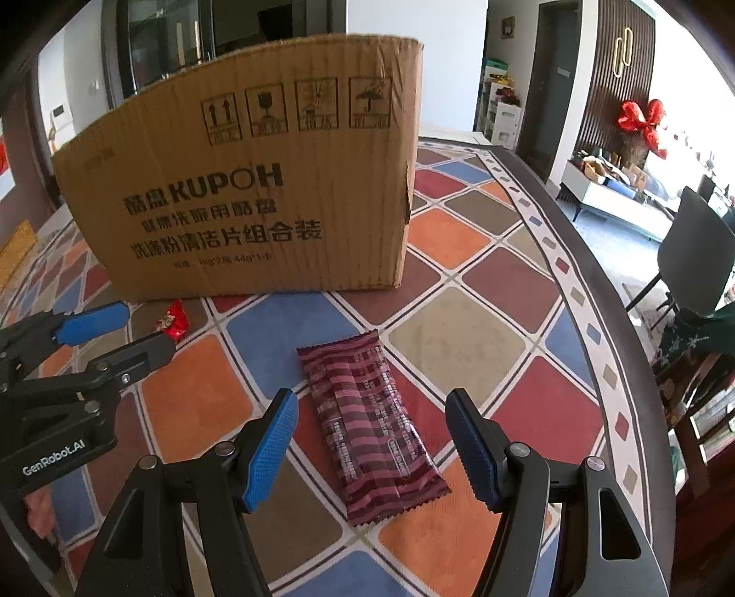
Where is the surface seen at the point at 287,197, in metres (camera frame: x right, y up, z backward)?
(-0.041, 0.057, -0.124)

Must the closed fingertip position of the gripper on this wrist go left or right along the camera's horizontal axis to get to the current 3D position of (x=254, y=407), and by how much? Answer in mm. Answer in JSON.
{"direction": "left", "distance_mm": 63}

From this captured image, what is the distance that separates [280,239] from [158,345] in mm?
88

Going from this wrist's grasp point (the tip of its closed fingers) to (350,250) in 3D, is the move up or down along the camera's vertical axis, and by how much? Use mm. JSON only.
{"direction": "up", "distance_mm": 73}

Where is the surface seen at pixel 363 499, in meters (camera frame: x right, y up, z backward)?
(-0.004, -0.079, -0.104)

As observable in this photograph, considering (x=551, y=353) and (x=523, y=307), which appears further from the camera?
(x=523, y=307)

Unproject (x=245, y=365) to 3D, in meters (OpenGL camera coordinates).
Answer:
(-0.073, -0.029, -0.152)

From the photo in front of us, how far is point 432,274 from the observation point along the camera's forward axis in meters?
0.200

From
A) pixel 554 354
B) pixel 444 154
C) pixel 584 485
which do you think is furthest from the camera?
pixel 444 154

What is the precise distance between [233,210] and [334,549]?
17.1 centimetres

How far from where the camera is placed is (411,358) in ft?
0.516

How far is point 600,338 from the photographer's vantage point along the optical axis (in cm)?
16.4

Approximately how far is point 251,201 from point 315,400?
10.5 cm

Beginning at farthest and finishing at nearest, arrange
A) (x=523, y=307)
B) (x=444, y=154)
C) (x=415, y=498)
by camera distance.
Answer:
(x=444, y=154)
(x=523, y=307)
(x=415, y=498)

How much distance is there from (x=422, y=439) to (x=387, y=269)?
99mm

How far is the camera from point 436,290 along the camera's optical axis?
0.625 feet

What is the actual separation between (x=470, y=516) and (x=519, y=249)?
0.705ft

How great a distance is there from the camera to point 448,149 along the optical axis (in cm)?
39.4

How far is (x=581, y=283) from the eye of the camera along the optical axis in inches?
7.89

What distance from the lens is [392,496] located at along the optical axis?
4.11 inches

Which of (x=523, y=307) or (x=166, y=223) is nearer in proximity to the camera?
(x=166, y=223)

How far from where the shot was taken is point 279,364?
0.153m

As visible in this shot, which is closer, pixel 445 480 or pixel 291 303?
pixel 445 480

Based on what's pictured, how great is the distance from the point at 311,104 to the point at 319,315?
0.121m

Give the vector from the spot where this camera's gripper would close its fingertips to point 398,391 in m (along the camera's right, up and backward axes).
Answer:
(0.012, -0.001, -0.009)

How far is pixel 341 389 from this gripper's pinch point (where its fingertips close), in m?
0.017

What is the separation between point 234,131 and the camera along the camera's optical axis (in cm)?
9.3
